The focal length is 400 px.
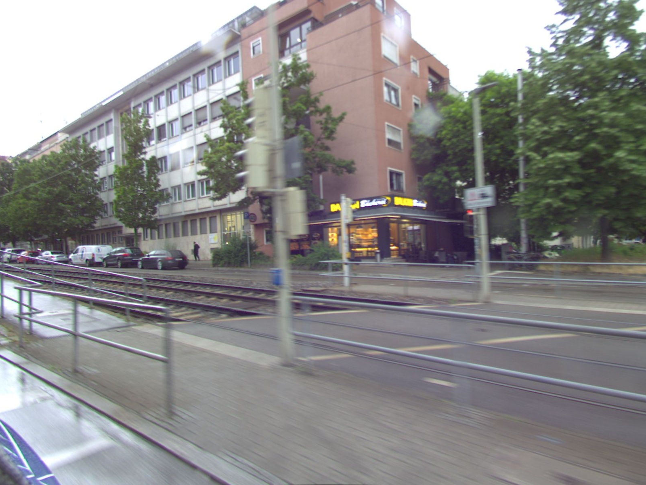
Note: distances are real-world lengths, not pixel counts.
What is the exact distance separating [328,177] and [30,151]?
2685 inches

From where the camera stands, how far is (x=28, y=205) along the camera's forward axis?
47.5 m

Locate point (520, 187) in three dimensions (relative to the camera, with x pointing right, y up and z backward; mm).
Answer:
(11237, 3051, -22707)

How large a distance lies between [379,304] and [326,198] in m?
16.7

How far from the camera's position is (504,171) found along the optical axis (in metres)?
27.6

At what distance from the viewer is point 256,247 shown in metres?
27.3

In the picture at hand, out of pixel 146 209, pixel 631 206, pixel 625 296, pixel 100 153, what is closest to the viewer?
pixel 625 296

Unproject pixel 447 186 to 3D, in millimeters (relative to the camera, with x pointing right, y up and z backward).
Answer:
(7785, 3416, -24962)

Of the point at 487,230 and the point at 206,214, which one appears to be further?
the point at 206,214

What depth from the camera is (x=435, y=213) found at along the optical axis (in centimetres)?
3012

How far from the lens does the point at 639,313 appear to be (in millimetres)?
7970

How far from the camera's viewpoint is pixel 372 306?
35.5 ft

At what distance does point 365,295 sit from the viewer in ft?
39.8

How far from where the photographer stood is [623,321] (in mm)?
7103

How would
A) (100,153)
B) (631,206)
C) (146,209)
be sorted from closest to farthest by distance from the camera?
(631,206)
(146,209)
(100,153)

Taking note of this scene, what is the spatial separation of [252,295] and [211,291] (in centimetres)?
215

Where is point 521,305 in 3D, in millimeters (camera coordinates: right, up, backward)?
(4593, -1415, -9227)

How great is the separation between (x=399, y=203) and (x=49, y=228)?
4113cm

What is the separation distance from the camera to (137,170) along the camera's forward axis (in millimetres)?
35413

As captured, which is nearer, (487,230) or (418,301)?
(418,301)

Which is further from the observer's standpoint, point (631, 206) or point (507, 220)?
point (507, 220)

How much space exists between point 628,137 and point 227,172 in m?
18.6

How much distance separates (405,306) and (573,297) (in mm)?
4498
